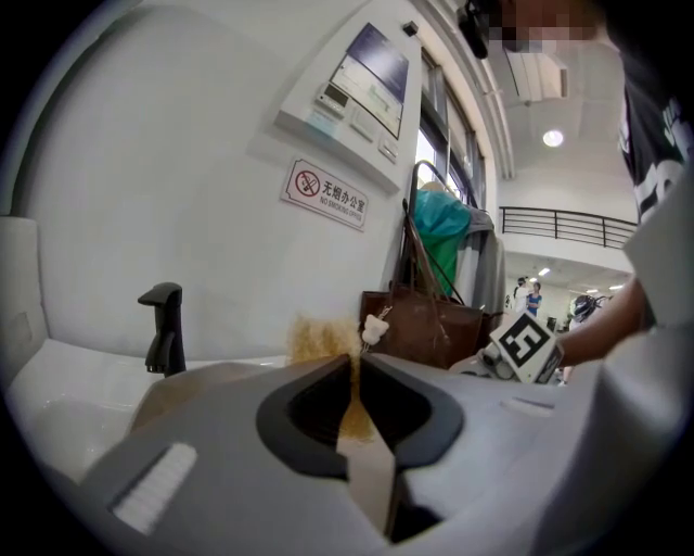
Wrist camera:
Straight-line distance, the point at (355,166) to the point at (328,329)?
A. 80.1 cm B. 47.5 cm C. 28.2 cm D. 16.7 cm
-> B.
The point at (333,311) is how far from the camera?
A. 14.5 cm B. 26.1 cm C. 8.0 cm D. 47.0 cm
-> D.
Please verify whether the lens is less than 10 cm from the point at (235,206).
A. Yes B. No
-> B.
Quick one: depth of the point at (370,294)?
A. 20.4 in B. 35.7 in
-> A.
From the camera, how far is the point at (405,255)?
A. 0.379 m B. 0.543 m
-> B.
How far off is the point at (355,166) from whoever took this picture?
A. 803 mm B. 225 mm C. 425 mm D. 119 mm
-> C.
